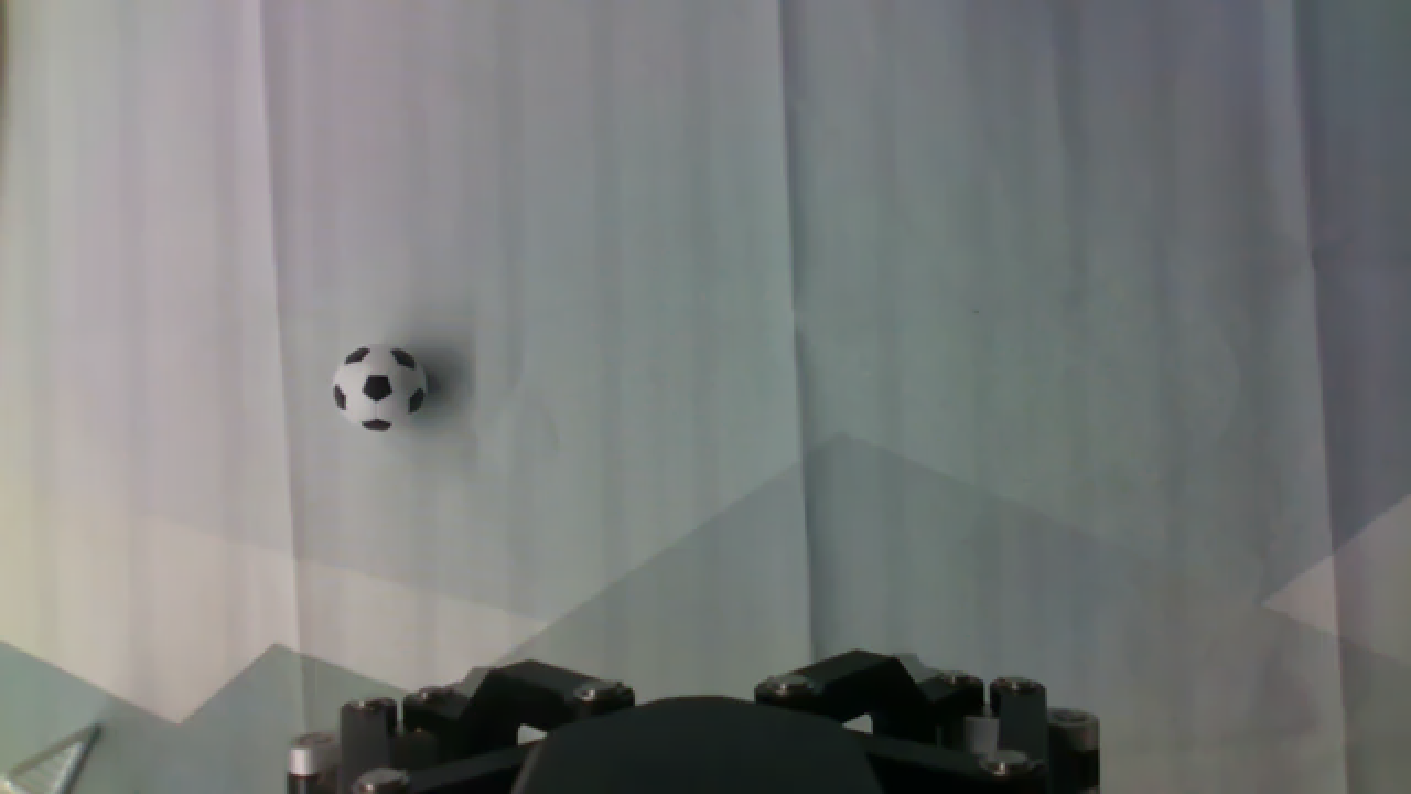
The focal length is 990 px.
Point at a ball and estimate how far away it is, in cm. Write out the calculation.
Location: (380, 378)
Endpoints: (334, 389), (426, 389)
Span in the image = 426 - 334 = 92 px
Actual span ~ 3.5 cm
Distance = focal length * actual span / span in the image = 990 * 3.5 / 92 = 37.7 cm
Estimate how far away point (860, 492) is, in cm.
42.8
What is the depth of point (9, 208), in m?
0.420
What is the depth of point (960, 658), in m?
0.428
